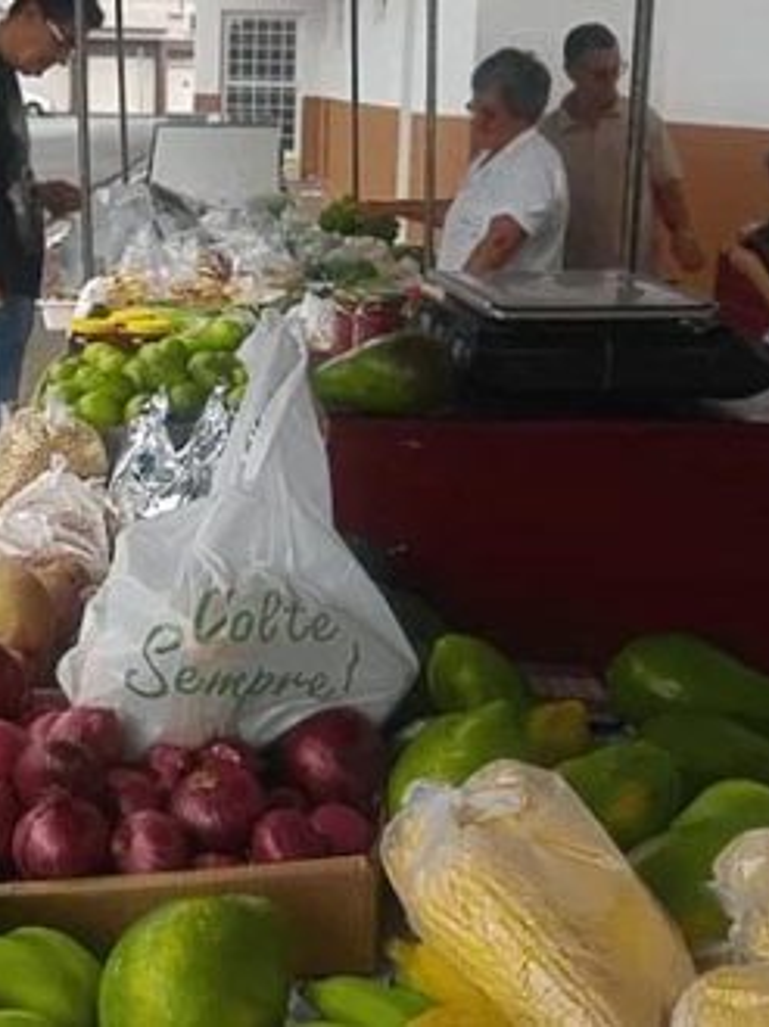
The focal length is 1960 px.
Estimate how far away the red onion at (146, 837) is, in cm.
233.6
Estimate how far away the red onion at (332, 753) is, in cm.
255.7
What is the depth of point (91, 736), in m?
2.550
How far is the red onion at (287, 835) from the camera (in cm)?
235.4
